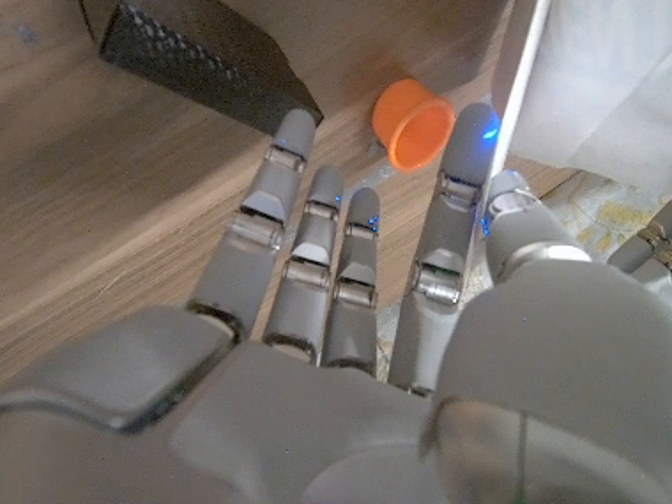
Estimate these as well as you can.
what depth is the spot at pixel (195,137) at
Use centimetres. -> 25.6 centimetres
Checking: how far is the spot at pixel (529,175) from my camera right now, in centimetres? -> 51.7 centimetres
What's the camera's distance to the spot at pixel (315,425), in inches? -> 2.5 inches
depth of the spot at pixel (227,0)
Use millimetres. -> 213 millimetres
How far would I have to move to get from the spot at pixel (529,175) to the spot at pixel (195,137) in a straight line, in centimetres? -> 43.8 centimetres
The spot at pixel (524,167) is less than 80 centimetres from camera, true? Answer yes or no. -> Yes
